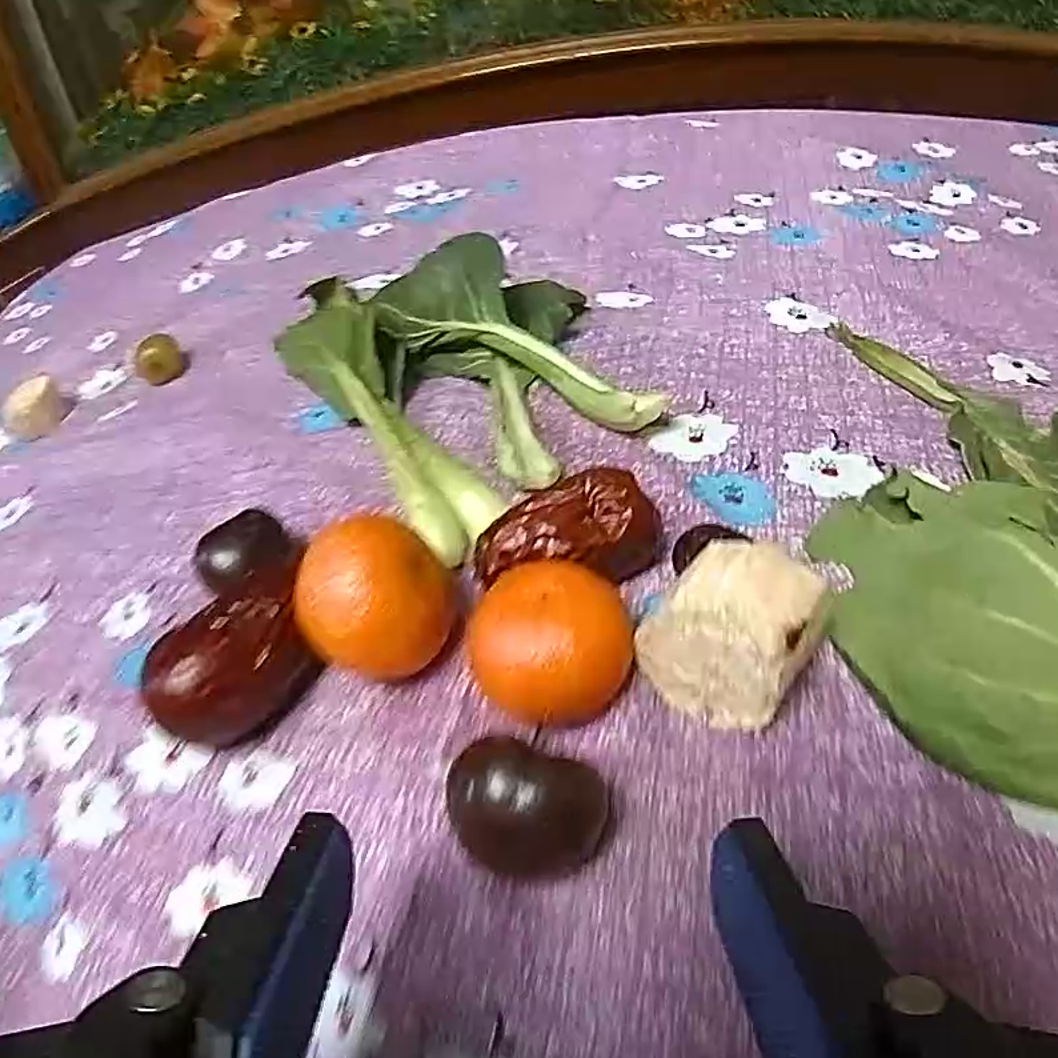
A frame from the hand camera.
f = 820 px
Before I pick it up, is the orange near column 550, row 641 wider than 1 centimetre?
yes
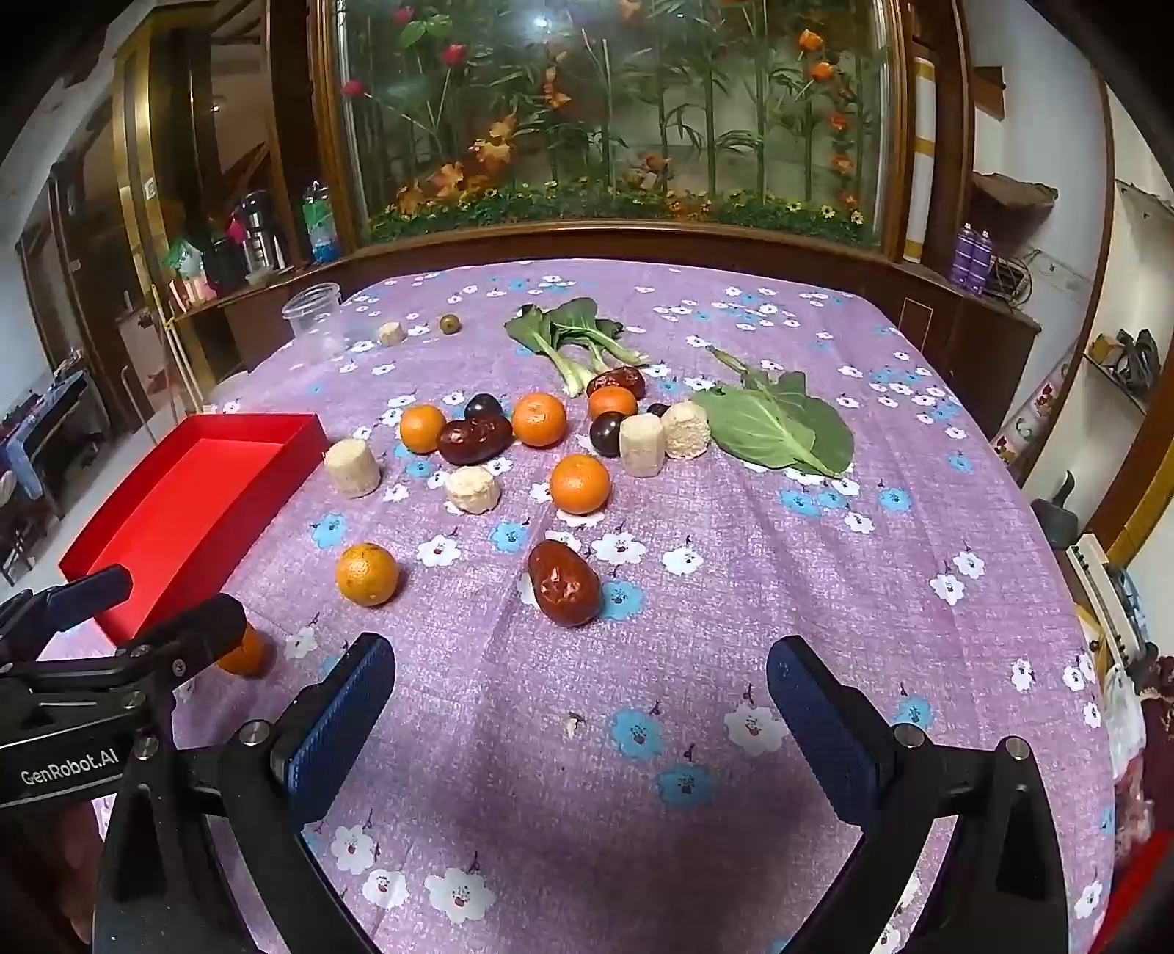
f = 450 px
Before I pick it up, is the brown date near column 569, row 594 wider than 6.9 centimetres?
no
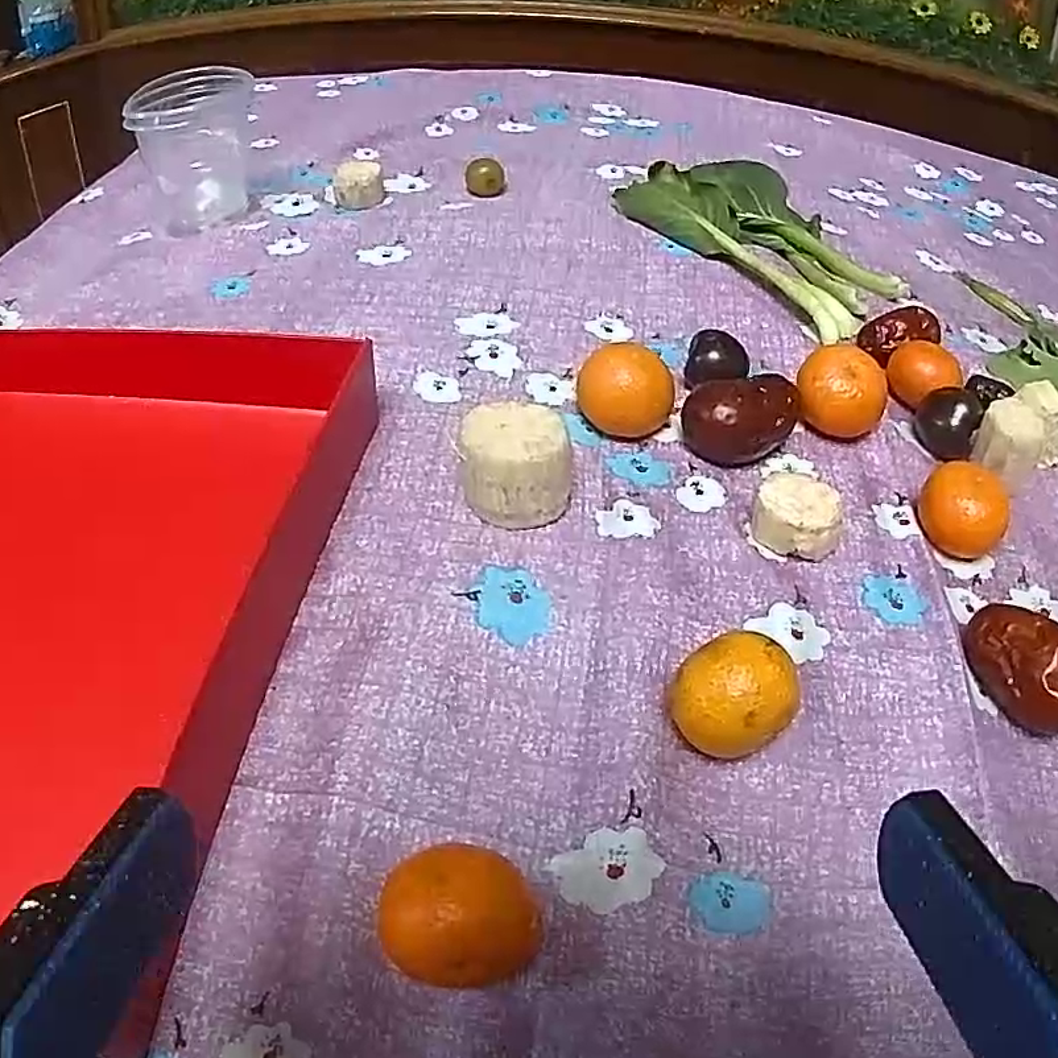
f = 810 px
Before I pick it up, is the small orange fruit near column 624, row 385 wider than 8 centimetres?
no
